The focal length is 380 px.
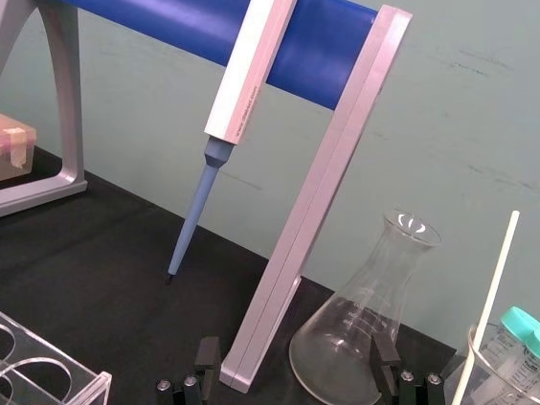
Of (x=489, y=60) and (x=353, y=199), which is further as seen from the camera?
(x=353, y=199)

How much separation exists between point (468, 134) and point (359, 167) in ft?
0.557

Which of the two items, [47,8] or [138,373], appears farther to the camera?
[47,8]

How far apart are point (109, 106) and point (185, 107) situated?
0.589ft

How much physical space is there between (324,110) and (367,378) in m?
0.464

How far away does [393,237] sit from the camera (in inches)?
10.05

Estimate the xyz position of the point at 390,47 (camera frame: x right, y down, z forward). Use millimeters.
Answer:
(75, -97, 237)

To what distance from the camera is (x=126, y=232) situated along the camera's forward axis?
1.342ft

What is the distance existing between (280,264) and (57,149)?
800mm

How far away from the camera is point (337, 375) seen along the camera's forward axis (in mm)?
271

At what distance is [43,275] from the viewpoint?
1.032 feet

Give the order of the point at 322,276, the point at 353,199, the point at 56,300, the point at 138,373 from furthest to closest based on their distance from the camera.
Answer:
the point at 322,276 > the point at 353,199 > the point at 56,300 > the point at 138,373

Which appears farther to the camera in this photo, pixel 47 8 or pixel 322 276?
pixel 322 276

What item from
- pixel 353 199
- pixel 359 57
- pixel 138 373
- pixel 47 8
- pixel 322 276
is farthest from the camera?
pixel 322 276

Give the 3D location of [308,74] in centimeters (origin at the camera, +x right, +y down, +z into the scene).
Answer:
(2.5, -8.4, 24.9)

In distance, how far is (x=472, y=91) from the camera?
1.806ft

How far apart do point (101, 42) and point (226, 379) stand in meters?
0.714

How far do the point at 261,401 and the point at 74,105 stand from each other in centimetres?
33.2

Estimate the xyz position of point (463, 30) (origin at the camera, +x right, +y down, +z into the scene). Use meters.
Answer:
(0.274, -0.243, 0.536)

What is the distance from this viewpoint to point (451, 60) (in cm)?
55.0

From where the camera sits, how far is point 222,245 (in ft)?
1.466

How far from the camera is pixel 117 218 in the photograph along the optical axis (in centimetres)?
42.6

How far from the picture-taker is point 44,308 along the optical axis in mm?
284
